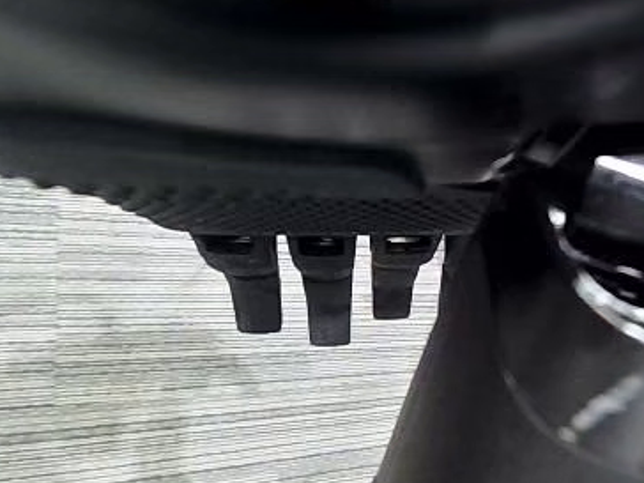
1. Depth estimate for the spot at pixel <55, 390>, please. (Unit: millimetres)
500 mm
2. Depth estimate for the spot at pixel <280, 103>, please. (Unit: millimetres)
63 mm
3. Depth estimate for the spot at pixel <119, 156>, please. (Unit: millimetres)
73 mm
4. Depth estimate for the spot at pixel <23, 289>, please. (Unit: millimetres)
519 mm
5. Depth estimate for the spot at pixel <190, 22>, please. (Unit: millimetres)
57 mm
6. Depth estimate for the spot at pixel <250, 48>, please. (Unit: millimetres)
59 mm
